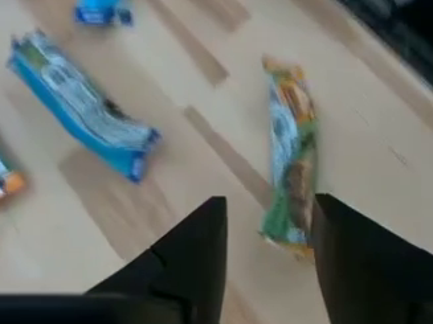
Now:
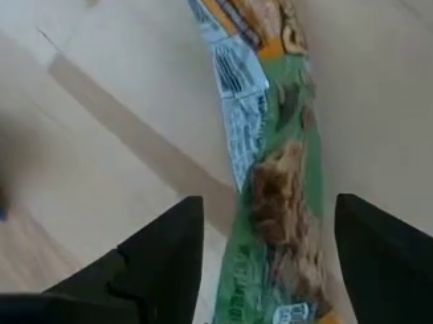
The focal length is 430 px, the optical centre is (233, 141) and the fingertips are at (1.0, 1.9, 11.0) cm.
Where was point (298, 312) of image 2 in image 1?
[300, 235]
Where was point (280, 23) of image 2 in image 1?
[309, 107]
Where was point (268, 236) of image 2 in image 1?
[292, 193]
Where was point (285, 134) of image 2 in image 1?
[305, 152]
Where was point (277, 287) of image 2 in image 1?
[293, 218]
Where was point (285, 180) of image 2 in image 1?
[304, 169]
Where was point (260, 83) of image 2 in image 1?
[293, 133]
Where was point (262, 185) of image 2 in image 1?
[293, 170]
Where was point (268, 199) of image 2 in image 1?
[294, 178]
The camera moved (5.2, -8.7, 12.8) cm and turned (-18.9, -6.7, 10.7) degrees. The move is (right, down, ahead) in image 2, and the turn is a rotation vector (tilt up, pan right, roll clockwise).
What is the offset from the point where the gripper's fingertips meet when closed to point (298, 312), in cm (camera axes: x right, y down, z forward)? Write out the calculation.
Match in image 1: (300, 235)
Lens distortion: small
Without the rotation = (300, 235) rotated by (18.9, 6.7, -10.7) degrees = (355, 74)
Disparity in y = 74 - 312 = -238 px
Pixels from centre = 74 - 141 = -67 px
Depth = (focal length · move down - pixels from centre · move ahead) / disparity = (430 · (-8.7) - (-67) · 12.8) / (-238) = (-3741 - (-857.6)) / (-238) = -2883.4 / (-238) = 12.1 cm
Right of the camera = (x - centre x) · depth / focal length = (298 - 233) · 12.1 / 430 = 1.8 cm
Down from the camera = (y - centre y) · depth / focal length = (312 - 141) · 12.1 / 430 = 4.8 cm
Offset = (right, down, depth) - fingertips = (1.8, 4.8, 12.1) - (1.0, 1.9, 11.0) = (0.8, 2.9, 1.1) cm
Between the fingers? no
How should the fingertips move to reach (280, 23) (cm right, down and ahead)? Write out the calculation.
Match in image 1: (309, 107)
Lens distortion: small
Without the rotation = (309, 107) rotated by (18.9, 6.7, -10.7) degrees = (349, -69)
Disparity in y = -69 - 23 = -92 px
Pixels from centre = -69 - 141 = -210 px
Depth = (focal length · move down - pixels from centre · move ahead) / disparity = (430 · (-8.7) - (-210) · 12.8) / (-92) = (-3741 - (-2688)) / (-92) = -1053 / (-92) = 11.4 cm
Right of the camera = (x - centre x) · depth / focal length = (280 - 233) · 11.4 / 430 = 1.2 cm
Down from the camera = (y - centre y) · depth / focal length = (23 - 141) · 11.4 / 430 = -3.1 cm
Offset = (right, down, depth) - fingertips = (1.2, -3.1, 11.4) - (1.0, 1.9, 11.0) = (0.2, -5.0, 0.4) cm
Between the fingers? no
